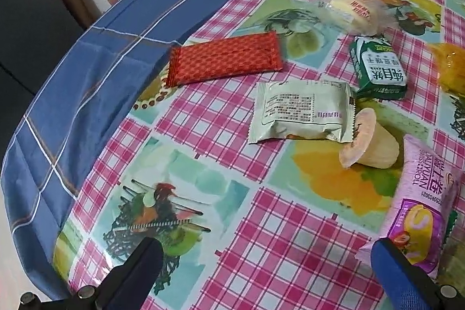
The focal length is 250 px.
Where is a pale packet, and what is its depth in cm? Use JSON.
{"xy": [292, 108], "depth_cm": 18.9}
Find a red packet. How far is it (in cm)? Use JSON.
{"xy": [250, 53], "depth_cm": 22.5}
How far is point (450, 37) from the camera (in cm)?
22.4
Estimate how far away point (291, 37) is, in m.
0.243
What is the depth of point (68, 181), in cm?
20.9
